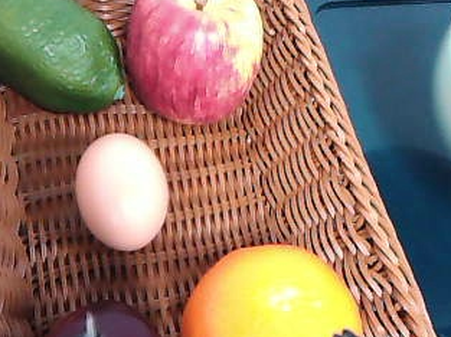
Q1. Suppose the red-yellow apple seen at column 195, row 38 is pushed on its left side, camera view. Does it slide toward the egg seen at column 121, row 182?
A1. no

Q2. In the camera image, the red-yellow apple seen at column 195, row 38 is absent from which side of the egg seen at column 121, row 182: right or left?
A2. left

